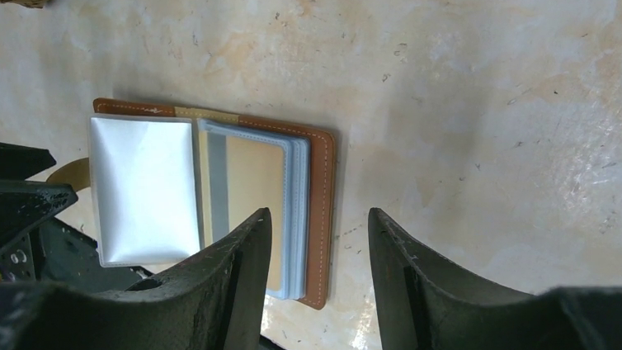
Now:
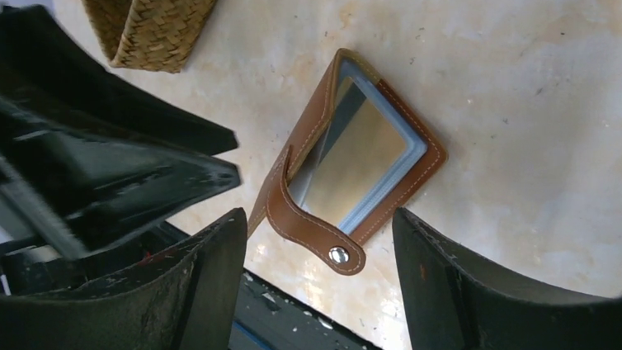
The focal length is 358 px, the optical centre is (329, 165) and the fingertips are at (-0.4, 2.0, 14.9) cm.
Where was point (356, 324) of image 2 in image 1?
[279, 336]
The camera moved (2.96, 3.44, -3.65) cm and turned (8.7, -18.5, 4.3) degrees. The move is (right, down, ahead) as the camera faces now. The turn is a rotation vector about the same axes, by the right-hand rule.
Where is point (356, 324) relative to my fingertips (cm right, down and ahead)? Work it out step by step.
Same point in image 1: (279, 336)
Lens distortion: small
Corrected for the turn = (279, 336) rotated by (-8.7, 18.5, -4.3) degrees = (413, 411)
Parallax in y = 411 - 324 = 87 px
Pixels from centre = 411 - 165 = 246 px
Depth = (focal length * move down - pixels from centre * move ahead) / parallax = (358 * 3.44 - 246 * (-3.65)) / 87 = (1231.52 - (-897.9)) / 87 = 2129.42 / 87 = 24.5 cm
Right of the camera = (x - centre x) * depth / focal length = (356 - 329) * 24.5 / 358 = 1.8 cm
Down from the camera = (y - centre y) * depth / focal length = (324 - 165) * 24.5 / 358 = 10.9 cm
From the fingertips = (right, down, depth) - fingertips = (1.8, 10.9, 24.5) - (-0.4, 2.0, 14.9) = (2.2, 8.9, 9.6) cm
Would closing now pinch that exact spot? no
